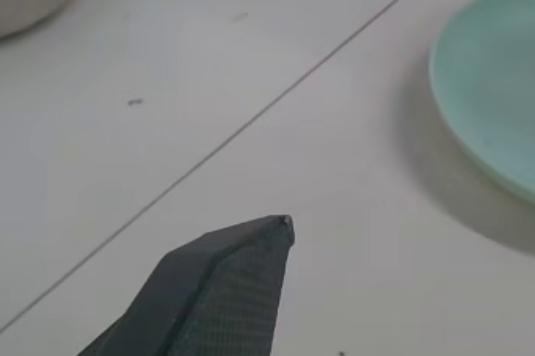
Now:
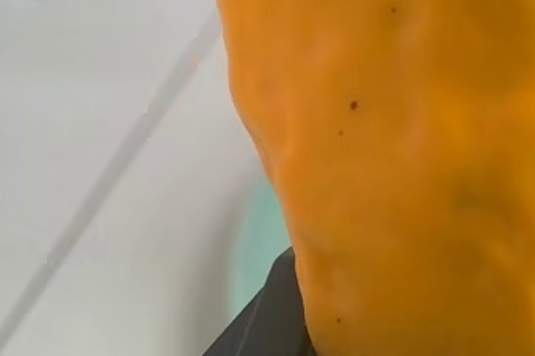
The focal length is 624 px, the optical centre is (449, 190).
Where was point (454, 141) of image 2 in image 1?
out of view
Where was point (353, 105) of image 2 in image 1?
out of view
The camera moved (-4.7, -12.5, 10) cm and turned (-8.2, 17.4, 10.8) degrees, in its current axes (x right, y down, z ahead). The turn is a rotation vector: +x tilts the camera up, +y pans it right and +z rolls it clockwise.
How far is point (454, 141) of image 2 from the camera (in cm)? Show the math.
Match in image 1: out of view, so can't triangulate
Estimated depth ≈ 5.1 cm
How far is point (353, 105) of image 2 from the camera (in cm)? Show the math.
Match in image 1: out of view, so can't triangulate
Estimated depth ≈ 5.4 cm
